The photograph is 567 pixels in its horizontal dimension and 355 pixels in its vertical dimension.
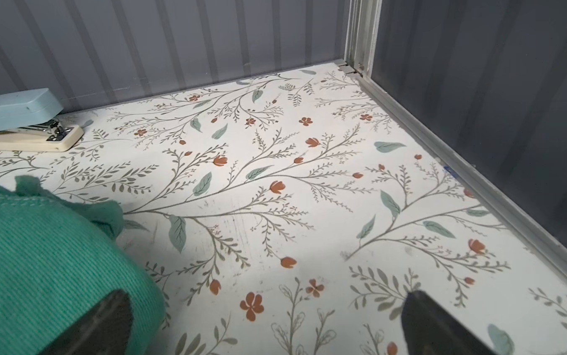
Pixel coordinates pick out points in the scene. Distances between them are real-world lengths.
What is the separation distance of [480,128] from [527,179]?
0.065 m

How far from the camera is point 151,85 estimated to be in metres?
0.439

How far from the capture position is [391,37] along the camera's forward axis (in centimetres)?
42.3

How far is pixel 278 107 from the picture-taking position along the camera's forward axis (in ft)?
1.233

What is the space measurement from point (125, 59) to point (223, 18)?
16.1 cm

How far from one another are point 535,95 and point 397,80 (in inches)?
7.78

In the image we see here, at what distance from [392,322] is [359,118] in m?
0.219

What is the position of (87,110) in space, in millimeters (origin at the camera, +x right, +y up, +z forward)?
(-288, 92, 389)

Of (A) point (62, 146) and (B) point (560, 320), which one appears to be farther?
(A) point (62, 146)

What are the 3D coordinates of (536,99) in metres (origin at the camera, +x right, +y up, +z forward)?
(0.228, 0.067, 0.260)

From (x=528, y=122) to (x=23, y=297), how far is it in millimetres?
383

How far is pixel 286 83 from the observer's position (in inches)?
16.44

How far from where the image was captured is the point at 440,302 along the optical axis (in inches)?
8.08

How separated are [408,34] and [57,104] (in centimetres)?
46.4

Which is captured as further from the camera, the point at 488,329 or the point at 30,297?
the point at 488,329

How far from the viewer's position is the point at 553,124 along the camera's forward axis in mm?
254

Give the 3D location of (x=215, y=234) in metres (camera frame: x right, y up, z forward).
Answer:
(-0.059, -0.044, 0.246)

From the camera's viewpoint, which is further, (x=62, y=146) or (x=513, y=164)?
(x=62, y=146)

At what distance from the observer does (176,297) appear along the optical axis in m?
0.212

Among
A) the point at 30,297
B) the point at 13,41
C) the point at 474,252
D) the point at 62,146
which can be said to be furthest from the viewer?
the point at 13,41

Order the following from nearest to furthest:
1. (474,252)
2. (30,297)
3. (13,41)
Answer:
(30,297)
(474,252)
(13,41)

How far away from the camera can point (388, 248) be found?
23.3 centimetres

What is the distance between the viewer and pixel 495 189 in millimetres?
316
